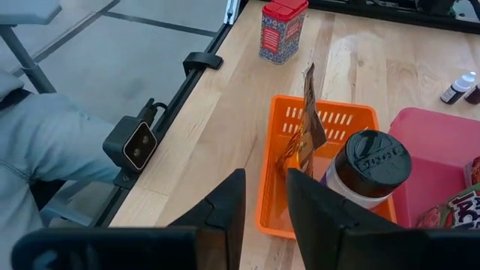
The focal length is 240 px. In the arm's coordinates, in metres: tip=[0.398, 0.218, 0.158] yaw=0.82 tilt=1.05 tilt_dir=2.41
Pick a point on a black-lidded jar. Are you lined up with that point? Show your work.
Black-lidded jar: pixel (369, 169)
Going straight down, the gripper lands at: (257, 259)
Offset right in the picture: about 0.068 m
Offset up in the picture: about 0.025 m
Picture right, in the arm's axes = (cos(yaw), sin(yaw)) = (cos(0.82), sin(0.82)) = (0.682, 0.731)
Picture up, in the arm's axes = (-sin(yaw), cos(yaw)) = (-0.731, 0.682)
Move = offset right * picture right + offset up * picture up = 0.068 * (0.682, 0.731) + 0.025 * (-0.731, 0.682) = (0.028, 0.067) m
New position = tip + move = (0.398, 0.218) + (0.028, 0.067) = (0.426, 0.285) m
Distance to move = sqrt(0.028^2 + 0.067^2) = 0.073 m
Lined up (within 0.02 m)? 0.073 >= 0.02, so no
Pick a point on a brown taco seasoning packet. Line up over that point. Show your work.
Brown taco seasoning packet: pixel (309, 138)
Going straight down, the gripper lands at: (257, 259)
Offset right in the picture: about 0.038 m
Offset up in the picture: about 0.059 m
Picture right, in the arm's axes = (cos(yaw), sin(yaw)) = (cos(0.82), sin(0.82)) = (0.682, 0.731)
Picture up, in the arm's axes = (-sin(yaw), cos(yaw)) = (-0.731, 0.682)
Move = offset right * picture right + offset up * picture up = 0.038 * (0.682, 0.731) + 0.059 * (-0.731, 0.682) = (-0.017, 0.068) m
New position = tip + move = (0.398, 0.218) + (-0.017, 0.068) = (0.381, 0.286) m
Distance to move = sqrt((-0.017)^2 + 0.068^2) = 0.070 m
Lined up already (within 0.02 m)? 0.070 >= 0.02, so no
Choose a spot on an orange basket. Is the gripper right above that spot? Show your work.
Orange basket: pixel (347, 118)
Going straight down, the gripper lands at: (257, 259)
Offset right in the picture: about 0.105 m
Offset up in the picture: about 0.134 m
Picture right, in the arm's axes = (cos(yaw), sin(yaw)) = (cos(0.82), sin(0.82)) = (0.682, 0.731)
Picture up, in the arm's axes = (-sin(yaw), cos(yaw)) = (-0.731, 0.682)
Move = offset right * picture right + offset up * picture up = 0.105 * (0.682, 0.731) + 0.134 * (-0.731, 0.682) = (-0.026, 0.168) m
New position = tip + move = (0.398, 0.218) + (-0.026, 0.168) = (0.372, 0.386) m
Distance to move = sqrt((-0.026)^2 + 0.168^2) = 0.170 m
Lined up (within 0.02 m)? 0.170 >= 0.02, so no
